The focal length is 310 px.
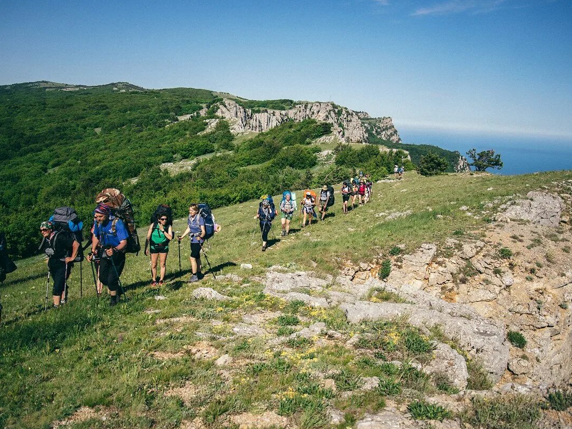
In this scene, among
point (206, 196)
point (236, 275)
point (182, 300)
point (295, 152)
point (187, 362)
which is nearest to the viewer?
point (187, 362)

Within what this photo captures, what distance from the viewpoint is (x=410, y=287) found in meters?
12.7

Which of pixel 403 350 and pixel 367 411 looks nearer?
pixel 367 411

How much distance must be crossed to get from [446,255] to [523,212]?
724 cm

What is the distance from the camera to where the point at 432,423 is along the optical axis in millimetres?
4664

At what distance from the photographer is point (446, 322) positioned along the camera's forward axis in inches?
313

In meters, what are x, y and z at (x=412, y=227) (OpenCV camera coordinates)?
(6.82, 0.72, 17.19)

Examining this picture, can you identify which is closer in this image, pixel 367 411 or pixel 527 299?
pixel 367 411

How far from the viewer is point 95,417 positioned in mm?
4545

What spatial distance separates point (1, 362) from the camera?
573 centimetres

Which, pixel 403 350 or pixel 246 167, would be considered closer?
pixel 403 350

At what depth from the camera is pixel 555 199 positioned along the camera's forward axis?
19155 mm

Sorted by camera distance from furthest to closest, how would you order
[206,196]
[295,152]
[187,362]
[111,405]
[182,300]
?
[295,152]
[206,196]
[182,300]
[187,362]
[111,405]

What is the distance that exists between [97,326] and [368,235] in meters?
13.1

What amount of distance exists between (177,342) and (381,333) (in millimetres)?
4583

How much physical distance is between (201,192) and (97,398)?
46.2 meters

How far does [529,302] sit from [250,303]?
11.5 meters

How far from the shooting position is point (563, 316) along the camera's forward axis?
12.7 meters

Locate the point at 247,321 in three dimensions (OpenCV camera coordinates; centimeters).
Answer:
(-97, 272, 793)

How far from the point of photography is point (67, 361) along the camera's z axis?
5.85 m

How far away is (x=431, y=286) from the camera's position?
13.4 m

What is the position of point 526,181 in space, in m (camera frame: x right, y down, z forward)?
(17.60, -2.45, 23.48)

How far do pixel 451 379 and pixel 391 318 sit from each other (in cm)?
221
